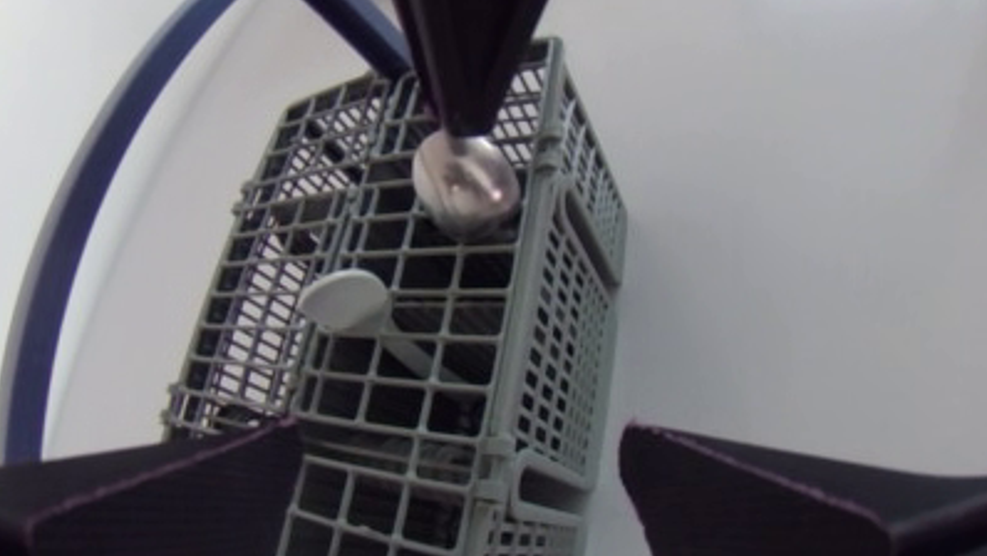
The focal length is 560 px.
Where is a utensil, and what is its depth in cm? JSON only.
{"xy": [464, 174], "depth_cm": 15.8}
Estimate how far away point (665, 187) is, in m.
0.28
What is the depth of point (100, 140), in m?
0.11
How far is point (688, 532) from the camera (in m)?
0.08
